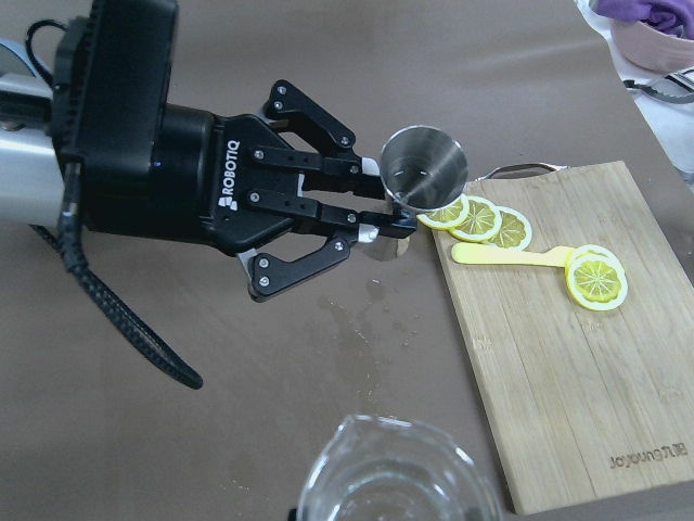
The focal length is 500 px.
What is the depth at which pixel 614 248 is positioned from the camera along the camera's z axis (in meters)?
0.52

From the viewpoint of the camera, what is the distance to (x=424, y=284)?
0.52 meters

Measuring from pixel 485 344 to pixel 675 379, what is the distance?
17.3 cm

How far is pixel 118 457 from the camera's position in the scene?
0.43 m

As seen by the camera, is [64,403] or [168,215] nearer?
[168,215]

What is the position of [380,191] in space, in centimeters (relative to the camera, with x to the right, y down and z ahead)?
(2.0, -4.2, 30.9)

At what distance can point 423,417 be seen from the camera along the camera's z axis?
0.45 metres

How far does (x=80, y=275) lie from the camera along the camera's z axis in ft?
0.64

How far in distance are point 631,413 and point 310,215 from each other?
35.2 centimetres

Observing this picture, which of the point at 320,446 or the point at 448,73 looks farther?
the point at 448,73

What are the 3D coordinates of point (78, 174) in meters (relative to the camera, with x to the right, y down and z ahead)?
(-0.107, -0.034, 0.199)

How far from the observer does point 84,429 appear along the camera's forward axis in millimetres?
441

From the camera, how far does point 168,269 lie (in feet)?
1.70

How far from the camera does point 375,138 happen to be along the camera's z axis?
2.006 ft

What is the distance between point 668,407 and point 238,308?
0.41 meters

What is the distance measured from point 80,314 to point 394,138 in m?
0.39

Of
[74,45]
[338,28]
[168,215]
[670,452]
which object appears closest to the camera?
[74,45]

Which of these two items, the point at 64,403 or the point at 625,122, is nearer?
the point at 64,403

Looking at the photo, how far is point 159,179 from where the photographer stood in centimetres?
25.4

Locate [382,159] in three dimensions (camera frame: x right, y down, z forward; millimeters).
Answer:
(18, -54, 269)

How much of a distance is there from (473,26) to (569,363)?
500 mm

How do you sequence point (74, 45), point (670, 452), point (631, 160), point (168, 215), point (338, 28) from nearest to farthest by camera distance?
point (74, 45), point (168, 215), point (670, 452), point (631, 160), point (338, 28)

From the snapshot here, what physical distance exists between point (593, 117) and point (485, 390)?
395mm
